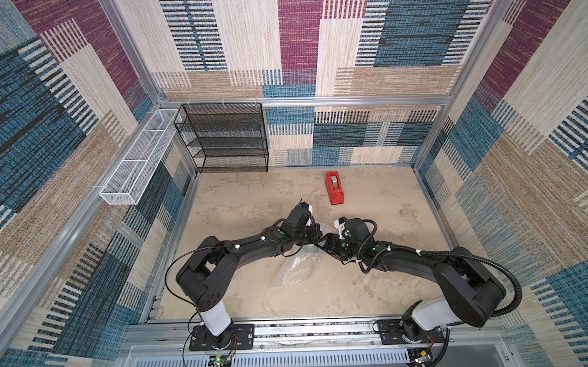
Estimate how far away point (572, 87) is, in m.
0.55
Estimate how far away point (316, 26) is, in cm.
76.0
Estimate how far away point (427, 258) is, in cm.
52.1
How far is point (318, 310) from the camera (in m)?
0.80
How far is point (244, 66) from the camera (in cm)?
85.6
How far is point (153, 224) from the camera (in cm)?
92.1
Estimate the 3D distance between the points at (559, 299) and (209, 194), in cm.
124.9
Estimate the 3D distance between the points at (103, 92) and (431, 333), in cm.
125.8
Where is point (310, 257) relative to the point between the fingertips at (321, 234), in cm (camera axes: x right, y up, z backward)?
-4.7, -7.6, 4.3
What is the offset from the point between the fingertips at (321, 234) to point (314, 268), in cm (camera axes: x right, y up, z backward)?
-3.0, -12.0, 3.3
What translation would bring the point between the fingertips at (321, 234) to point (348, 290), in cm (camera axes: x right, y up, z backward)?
9.3, -19.4, 4.9
